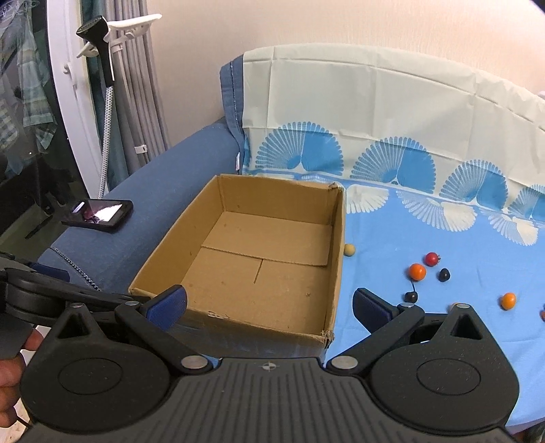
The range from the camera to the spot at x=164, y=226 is forty-seven centimetres.
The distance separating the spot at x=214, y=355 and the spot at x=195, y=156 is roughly forty-nine centimetres.
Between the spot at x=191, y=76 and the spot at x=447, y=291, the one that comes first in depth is the spot at x=447, y=291.
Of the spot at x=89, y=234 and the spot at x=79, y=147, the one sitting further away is the spot at x=79, y=147.
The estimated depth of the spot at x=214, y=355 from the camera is thirty-six centimetres.
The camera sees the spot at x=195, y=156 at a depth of sixty-three centimetres.
